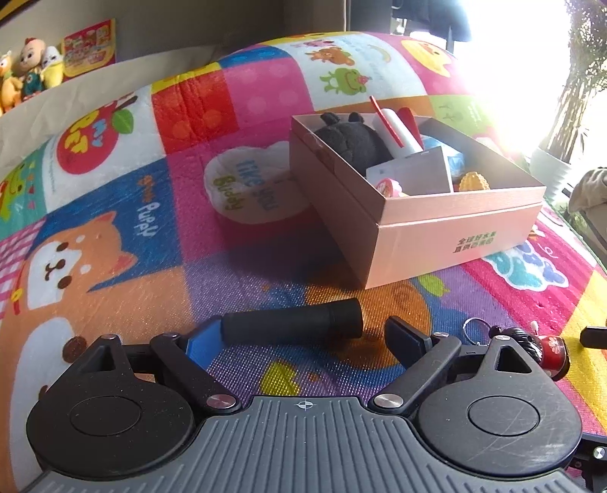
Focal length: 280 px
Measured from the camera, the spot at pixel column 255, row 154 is 335 millimetres away.
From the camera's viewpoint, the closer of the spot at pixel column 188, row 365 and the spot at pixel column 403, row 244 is the spot at pixel column 188, row 365.
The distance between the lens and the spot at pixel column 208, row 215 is 256 millimetres.
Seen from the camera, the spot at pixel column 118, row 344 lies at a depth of 82 millimetres.
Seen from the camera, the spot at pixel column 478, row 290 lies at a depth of 188 millimetres.
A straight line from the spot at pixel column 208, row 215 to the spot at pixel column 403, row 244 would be 178 millimetres long.
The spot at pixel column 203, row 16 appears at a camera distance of 779 millimetres.
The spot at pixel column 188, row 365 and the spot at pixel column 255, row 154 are 302 millimetres apart.
